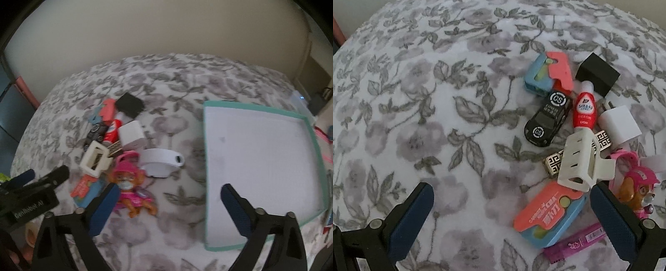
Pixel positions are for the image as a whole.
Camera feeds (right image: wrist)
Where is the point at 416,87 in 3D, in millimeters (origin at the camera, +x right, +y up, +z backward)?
(-126, 71, -252)

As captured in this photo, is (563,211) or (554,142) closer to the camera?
(563,211)

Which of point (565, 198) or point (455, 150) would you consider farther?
point (455, 150)

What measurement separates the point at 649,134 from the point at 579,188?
0.446 ft

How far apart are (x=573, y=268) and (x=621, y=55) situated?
0.312 meters

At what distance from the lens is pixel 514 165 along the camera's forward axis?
19.1 centimetres

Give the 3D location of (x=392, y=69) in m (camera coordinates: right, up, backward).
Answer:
(-0.197, 0.118, -0.282)

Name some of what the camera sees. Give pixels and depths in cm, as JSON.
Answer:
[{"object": "black toy car", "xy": [546, 120], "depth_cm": 18.5}, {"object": "white charger", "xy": [620, 124], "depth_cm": 16.9}, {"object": "floral cloth", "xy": [406, 105], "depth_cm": 24.1}, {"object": "pink dog toy", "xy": [637, 189], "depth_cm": 12.4}, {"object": "purple tube", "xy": [575, 246], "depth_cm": 14.0}, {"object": "black box", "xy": [597, 73], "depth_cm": 19.8}]

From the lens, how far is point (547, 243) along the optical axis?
0.459 feet

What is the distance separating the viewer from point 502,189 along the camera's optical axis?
0.182m

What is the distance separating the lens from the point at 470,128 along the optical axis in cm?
21.3

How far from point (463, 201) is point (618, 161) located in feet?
0.576

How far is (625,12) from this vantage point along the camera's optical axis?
0.987 ft

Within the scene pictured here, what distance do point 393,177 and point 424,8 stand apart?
1.438 feet

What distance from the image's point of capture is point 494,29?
0.956ft

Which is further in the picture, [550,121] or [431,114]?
[431,114]

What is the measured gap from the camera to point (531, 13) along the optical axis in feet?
1.004

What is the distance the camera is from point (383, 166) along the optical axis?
20.5 cm
